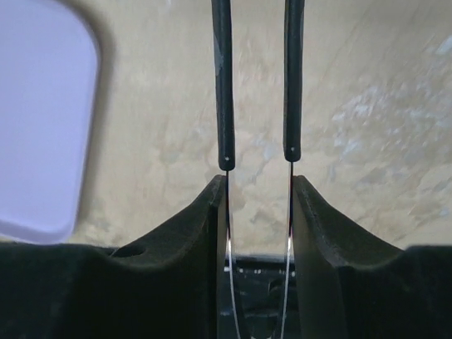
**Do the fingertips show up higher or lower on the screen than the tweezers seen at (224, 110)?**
Lower

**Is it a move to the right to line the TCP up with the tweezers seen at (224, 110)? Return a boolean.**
False

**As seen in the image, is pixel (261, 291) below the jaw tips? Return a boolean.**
True

